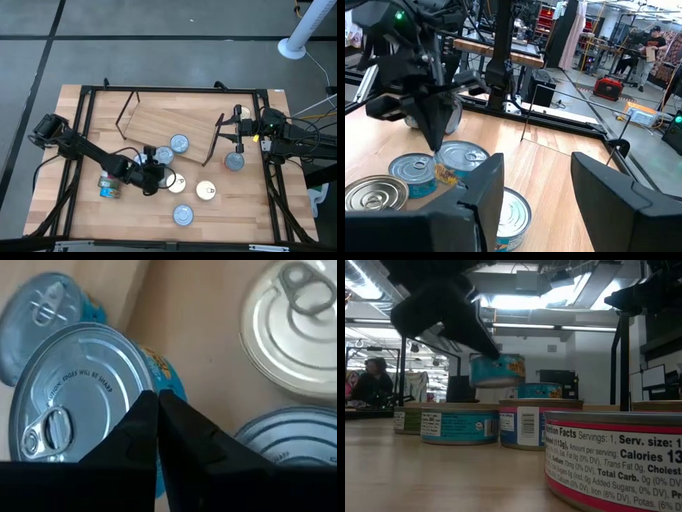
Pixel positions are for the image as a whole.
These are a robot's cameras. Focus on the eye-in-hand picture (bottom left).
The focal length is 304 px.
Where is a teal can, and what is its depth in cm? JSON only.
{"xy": [75, 403], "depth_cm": 13.1}
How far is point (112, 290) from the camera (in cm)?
22.2
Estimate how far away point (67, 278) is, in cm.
20.7
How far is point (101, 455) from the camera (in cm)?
6.2
